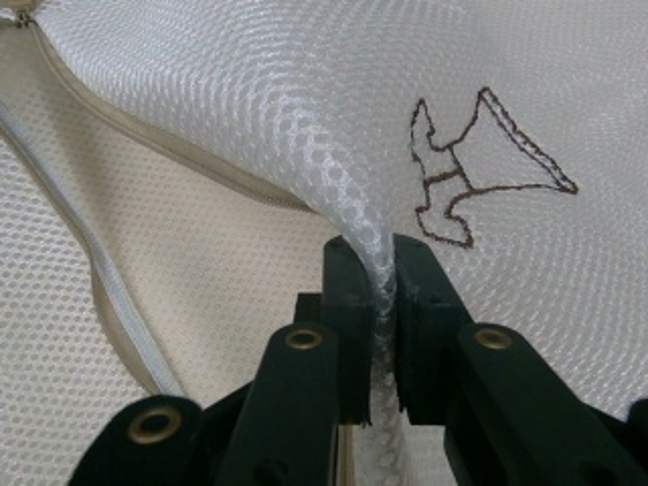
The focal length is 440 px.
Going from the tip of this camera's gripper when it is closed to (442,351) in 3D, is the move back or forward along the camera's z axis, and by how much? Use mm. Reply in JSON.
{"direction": "back", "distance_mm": 35}

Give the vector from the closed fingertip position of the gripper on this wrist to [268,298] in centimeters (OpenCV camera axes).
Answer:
(-3.5, 1.7, 7.7)

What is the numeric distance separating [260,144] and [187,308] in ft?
0.330

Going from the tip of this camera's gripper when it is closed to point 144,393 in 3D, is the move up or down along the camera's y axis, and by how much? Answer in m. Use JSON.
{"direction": "down", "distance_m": 0.054}

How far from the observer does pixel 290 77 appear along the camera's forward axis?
0.117 metres

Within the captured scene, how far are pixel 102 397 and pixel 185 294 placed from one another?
0.166ft

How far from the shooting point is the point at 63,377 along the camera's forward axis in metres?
0.177

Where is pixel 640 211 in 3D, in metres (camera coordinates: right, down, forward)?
(0.159, -0.016, 0.216)

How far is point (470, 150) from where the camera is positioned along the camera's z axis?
0.216 metres

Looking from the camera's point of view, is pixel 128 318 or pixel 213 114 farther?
pixel 128 318

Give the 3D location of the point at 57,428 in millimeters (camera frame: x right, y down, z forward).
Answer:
(-103, 72, 171)

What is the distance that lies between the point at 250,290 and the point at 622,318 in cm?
16.3

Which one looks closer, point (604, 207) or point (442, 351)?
point (442, 351)

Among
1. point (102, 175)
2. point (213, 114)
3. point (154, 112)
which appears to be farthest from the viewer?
point (102, 175)

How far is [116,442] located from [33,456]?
15.2 centimetres

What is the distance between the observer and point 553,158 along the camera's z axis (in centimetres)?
22.3

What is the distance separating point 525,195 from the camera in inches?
8.35

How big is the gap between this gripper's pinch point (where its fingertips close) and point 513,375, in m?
0.054

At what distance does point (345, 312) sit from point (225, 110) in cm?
7.5

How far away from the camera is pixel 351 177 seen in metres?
0.098

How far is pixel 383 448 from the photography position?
9.2 cm

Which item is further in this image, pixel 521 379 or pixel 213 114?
pixel 213 114

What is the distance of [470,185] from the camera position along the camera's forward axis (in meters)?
0.210

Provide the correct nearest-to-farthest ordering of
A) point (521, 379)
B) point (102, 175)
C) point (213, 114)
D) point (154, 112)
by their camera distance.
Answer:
point (521, 379)
point (213, 114)
point (154, 112)
point (102, 175)

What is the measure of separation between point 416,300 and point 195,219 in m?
0.145

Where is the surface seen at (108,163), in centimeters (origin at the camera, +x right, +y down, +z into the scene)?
(-10.1, -3.8, 20.8)

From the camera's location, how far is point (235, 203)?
202 mm
